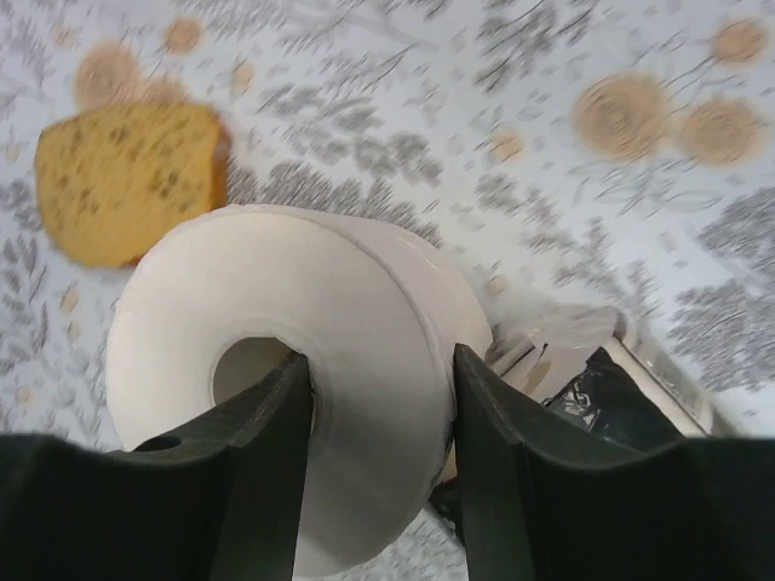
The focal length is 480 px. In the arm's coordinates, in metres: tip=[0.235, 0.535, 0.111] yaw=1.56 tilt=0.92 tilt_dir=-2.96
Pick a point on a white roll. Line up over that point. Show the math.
White roll: at (351, 291)
Spot straight below the gripper: (383, 356)
Error right in the image ≈ -0.003 m
Error up in the image ≈ 0.020 m
Image right, in the arm's axes = (cos(yaw), sin(yaw)) = (cos(1.56), sin(1.56)) = (0.011, 1.000)
Image up, in the arm's axes = (-sin(yaw), cos(yaw)) = (-1.000, 0.011)
Move = error right × image right + error up × image up = -0.003 × (0.011, 1.000) + 0.020 × (-1.000, 0.011) = (-0.020, -0.003) m
New position = tip + move = (0.235, 0.535) + (-0.020, -0.003) = (0.215, 0.532) m
Length of the move = √((-0.020)² + (-0.003)²) = 0.02022 m
Lined up before the move (within 0.02 m)? 0.02022 ≥ 0.02, so no
